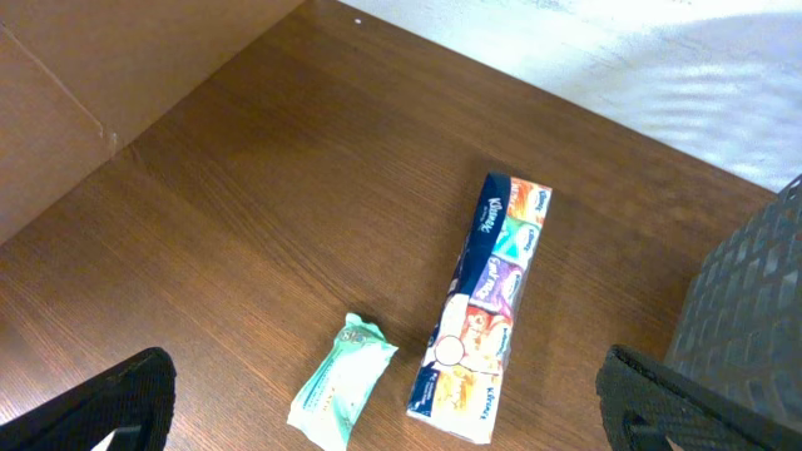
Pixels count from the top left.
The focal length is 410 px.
Query: If someone looked at this image through the back of the sheet, on which side of the long colourful tissue pack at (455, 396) would they see the pale green wipes packet at (330, 400), right or left?
Result: right
Query: If this photo were flipped vertically, top to bottom, would the long colourful tissue pack be on the right or left side of the pale green wipes packet at (330, 400)?
Result: right
